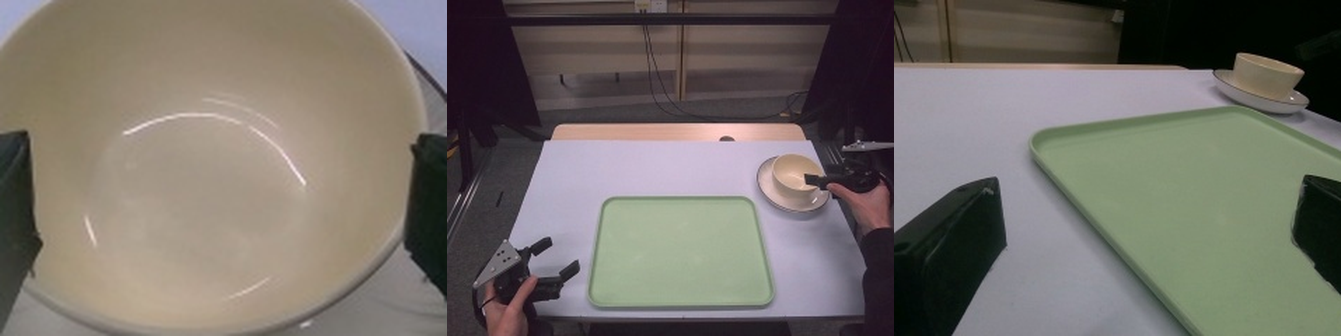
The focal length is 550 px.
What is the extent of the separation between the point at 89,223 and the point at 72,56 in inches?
2.19

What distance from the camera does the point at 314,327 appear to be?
0.185 m

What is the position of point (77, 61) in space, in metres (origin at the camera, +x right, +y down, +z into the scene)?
(-0.048, -0.035, 0.176)

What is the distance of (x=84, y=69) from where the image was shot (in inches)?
7.02

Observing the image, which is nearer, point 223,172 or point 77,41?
point 77,41

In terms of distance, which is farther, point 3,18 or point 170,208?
point 3,18

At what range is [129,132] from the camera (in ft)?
0.638

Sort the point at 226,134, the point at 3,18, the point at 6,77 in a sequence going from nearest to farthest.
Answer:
the point at 6,77, the point at 226,134, the point at 3,18

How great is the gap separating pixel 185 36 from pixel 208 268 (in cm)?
7.9

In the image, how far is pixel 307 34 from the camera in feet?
0.583

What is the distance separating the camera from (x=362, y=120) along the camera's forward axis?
175 mm

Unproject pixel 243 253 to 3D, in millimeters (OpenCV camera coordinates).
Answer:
(6, 28, 184)

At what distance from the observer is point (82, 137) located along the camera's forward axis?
184 millimetres

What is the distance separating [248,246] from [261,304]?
0.066 ft

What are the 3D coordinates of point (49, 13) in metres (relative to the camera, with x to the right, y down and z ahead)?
(-0.054, -0.048, 0.162)

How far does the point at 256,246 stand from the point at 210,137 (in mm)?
42

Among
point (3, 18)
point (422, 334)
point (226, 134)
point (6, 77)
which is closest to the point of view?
point (6, 77)

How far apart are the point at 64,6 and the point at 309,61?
8.1cm

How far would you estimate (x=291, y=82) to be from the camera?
0.189 metres

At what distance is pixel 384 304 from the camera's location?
0.610 ft

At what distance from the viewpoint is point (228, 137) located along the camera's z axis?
0.650 ft

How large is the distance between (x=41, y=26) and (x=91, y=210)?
0.063 meters

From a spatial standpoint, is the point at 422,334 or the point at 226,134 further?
the point at 226,134
